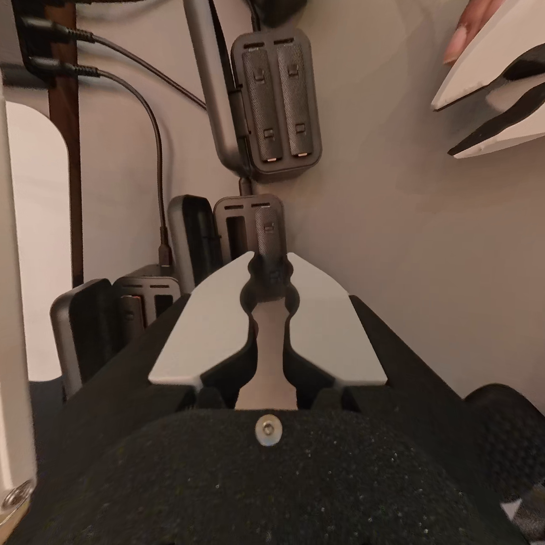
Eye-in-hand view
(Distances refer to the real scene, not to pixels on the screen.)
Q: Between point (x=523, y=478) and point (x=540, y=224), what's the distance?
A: about 32.1 centimeters
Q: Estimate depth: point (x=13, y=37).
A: about 13.6 centimeters
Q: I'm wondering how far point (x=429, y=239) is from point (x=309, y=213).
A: about 12.4 centimeters
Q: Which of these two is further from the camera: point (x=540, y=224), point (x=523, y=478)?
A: point (x=523, y=478)
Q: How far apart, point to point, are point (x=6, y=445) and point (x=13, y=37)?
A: about 22.4 centimeters
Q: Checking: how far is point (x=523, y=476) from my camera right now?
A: about 29.1 centimeters
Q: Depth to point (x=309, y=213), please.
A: about 20.7 centimeters
